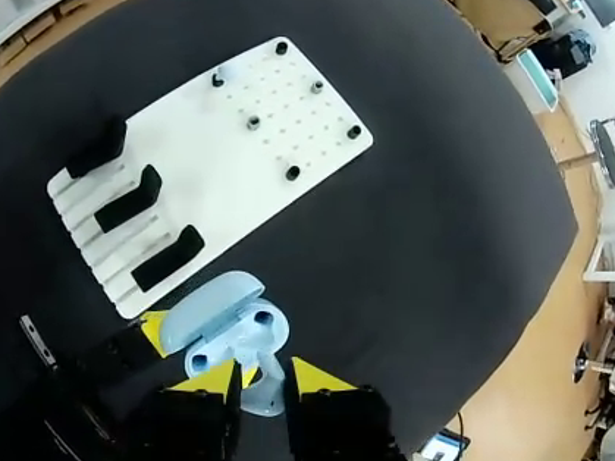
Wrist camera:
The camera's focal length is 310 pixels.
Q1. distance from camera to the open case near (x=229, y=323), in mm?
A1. 122 millimetres

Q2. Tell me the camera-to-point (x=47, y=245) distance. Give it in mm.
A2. 218 millimetres

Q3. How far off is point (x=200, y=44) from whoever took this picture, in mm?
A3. 279 millimetres

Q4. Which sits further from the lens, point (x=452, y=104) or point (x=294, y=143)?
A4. point (x=452, y=104)

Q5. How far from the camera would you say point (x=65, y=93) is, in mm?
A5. 235 millimetres

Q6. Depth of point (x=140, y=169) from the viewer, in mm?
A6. 245 millimetres

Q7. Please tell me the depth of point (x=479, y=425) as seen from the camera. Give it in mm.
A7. 1092 millimetres

